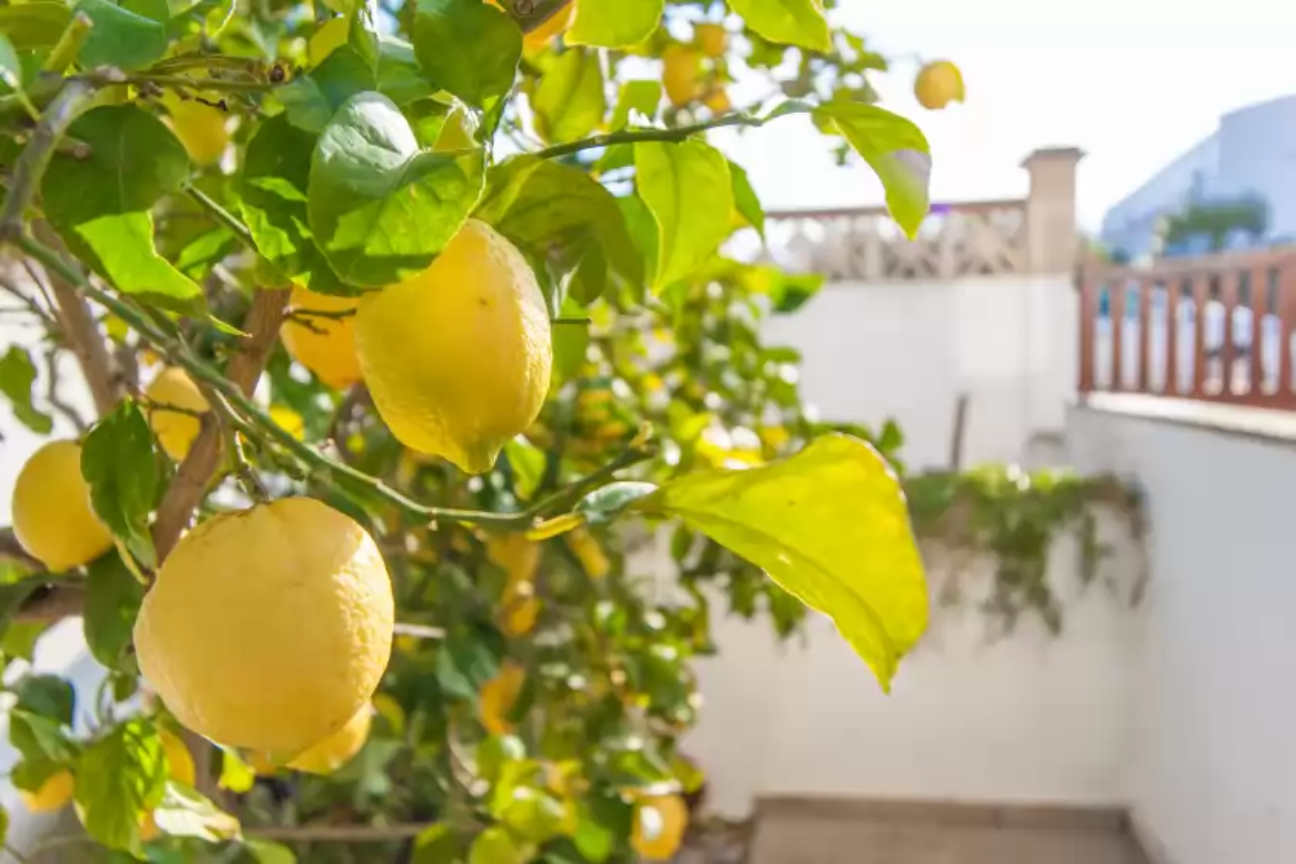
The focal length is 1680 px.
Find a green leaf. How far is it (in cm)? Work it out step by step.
Location: (820, 537)
Edges: (702, 472), (924, 611)
Span in pixels = sqrt((924 - 702)^2 + (611 - 472)^2) = 262 px
True span: about 7.4 cm
Depth = focal length * true span / span in pixels = 1680 * 7.4 / 262 = 47.5 cm
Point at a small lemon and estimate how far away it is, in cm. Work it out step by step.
Location: (267, 625)
Edges: (172, 708), (372, 539)
Span in pixels = sqrt((372 - 172)^2 + (708 - 539)^2) = 262 px
True span: about 7.6 cm
Depth = focal length * true span / span in pixels = 1680 * 7.6 / 262 = 48.7 cm
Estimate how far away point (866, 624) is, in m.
0.47
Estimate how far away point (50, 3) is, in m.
0.48
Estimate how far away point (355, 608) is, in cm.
49.5
